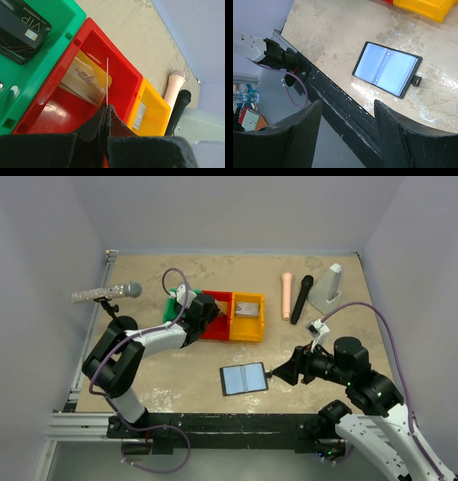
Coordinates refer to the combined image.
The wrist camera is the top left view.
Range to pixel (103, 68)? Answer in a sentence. Pixel (103, 68) sits about 22.1 cm away.
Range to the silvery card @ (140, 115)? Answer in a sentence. The silvery card @ (140, 115) sits about 29.5 cm away.
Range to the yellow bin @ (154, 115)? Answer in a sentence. The yellow bin @ (154, 115) sits about 29.3 cm away.
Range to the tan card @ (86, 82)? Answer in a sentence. The tan card @ (86, 82) sits about 20.3 cm away.
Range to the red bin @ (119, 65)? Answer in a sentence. The red bin @ (119, 65) sits about 19.8 cm away.
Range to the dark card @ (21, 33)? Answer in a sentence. The dark card @ (21, 33) sits about 14.7 cm away.
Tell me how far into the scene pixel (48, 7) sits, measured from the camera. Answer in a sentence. It's about 14.6 cm away.
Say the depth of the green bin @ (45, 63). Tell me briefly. Depth: 11.7 cm.
